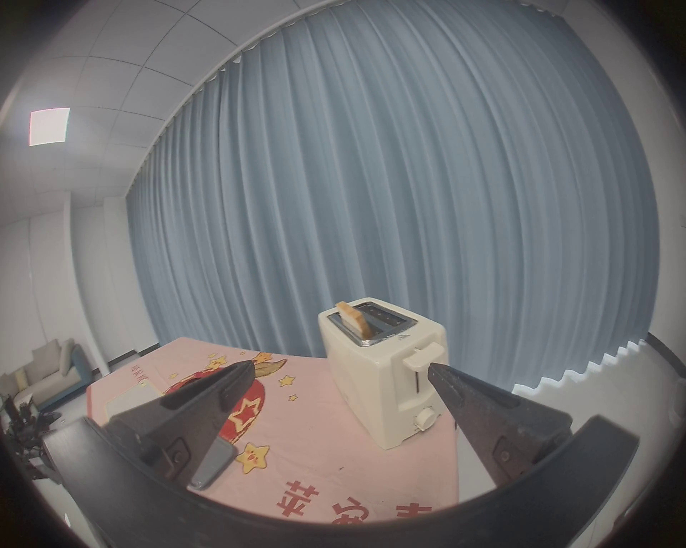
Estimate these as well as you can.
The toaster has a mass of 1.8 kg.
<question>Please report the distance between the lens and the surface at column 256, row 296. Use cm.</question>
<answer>Maybe 115.7 cm.</answer>
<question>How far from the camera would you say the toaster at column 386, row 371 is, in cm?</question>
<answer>18.2 cm from the camera.</answer>
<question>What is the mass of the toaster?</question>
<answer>1.8 kg</answer>
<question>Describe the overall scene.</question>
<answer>A cream toaster with a slice of bread sticking out of it stands on a table covered by a pink cloth with stars and red writing. A long pleated curtain hangs behind it, and a sofa is off to the left. The two dark jaws of a gripper reach in from the bottom of the view.</answer>
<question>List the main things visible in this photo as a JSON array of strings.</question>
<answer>["toaster", "slice of bread", "table with a patterned cloth", "curtain", "sofa", "ceiling light", "gripper jaws"]</answer>
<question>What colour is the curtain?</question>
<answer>The curtain is greyish blue.</answer>
